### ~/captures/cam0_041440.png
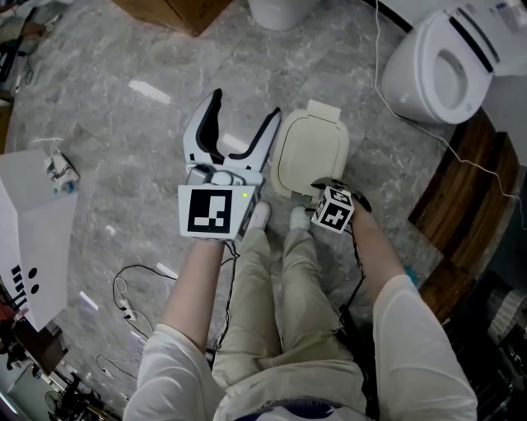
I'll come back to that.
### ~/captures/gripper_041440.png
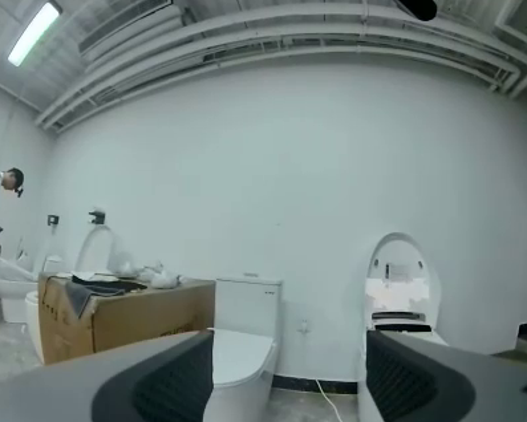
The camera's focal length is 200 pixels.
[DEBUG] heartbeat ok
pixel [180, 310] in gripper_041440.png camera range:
0.85 m.
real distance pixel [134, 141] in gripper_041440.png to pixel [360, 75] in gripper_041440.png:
2.08 m.
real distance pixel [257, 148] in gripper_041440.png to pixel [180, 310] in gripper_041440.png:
1.11 m.
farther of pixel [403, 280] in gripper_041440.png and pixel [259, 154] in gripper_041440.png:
Pixel [259, 154] in gripper_041440.png.
